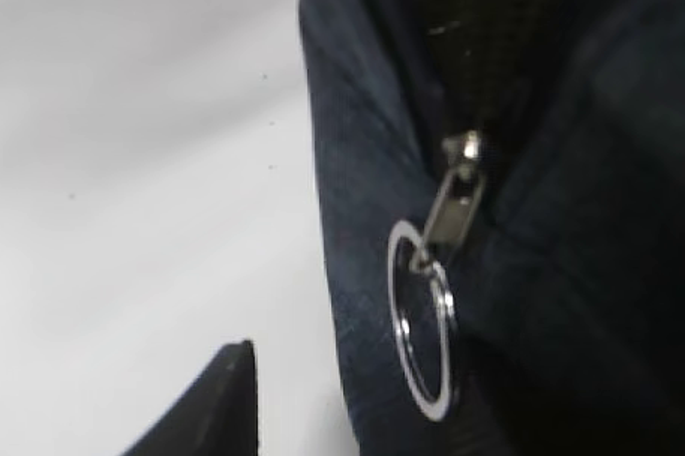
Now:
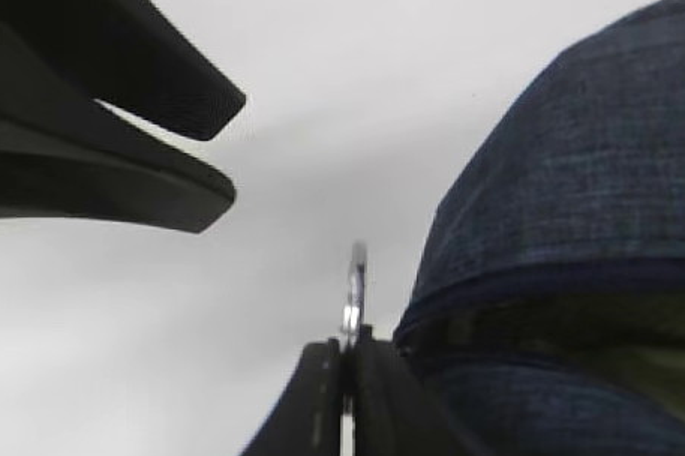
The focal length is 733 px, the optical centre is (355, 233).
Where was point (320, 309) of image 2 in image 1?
[193, 119]
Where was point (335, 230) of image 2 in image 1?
[208, 15]
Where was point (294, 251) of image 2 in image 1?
[152, 48]
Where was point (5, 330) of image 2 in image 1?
out of view
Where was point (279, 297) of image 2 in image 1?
[134, 110]
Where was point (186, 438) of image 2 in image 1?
[5, 313]
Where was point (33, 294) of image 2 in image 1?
out of view
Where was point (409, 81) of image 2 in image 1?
out of view
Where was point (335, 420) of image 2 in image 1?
on the gripper
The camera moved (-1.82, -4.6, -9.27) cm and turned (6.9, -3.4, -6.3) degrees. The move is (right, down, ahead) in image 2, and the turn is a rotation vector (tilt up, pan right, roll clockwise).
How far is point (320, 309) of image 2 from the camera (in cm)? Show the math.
In image 1: (193, 119)
Lens distortion: small
Without the rotation = (193, 119) rotated by (-6.9, 3.4, 6.3) degrees = (248, 194)
Disparity in y = 194 - 309 = -115 px
Pixels from centre = 194 - 233 = -39 px
Depth = (focal length * move down - pixels from centre * move ahead) / disparity = (733 * (-4.6) - (-39) * (-9.27)) / (-115) = (-3371.8 - 361.53) / (-115) = -3733.33 / (-115) = 32.5 cm
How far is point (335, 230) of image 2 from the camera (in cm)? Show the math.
In image 1: (208, 15)
Lens distortion: small
Without the rotation = (208, 15) rotated by (-6.9, 3.4, 6.3) degrees = (275, 98)
Disparity in y = 98 - 230 = -132 px
Pixels from centre = 98 - 233 = -135 px
Depth = (focal length * move down - pixels from centre * move ahead) / disparity = (733 * (-4.6) - (-135) * (-9.27)) / (-132) = (-3371.8 - 1251.45) / (-132) = -4623.25 / (-132) = 35.0 cm
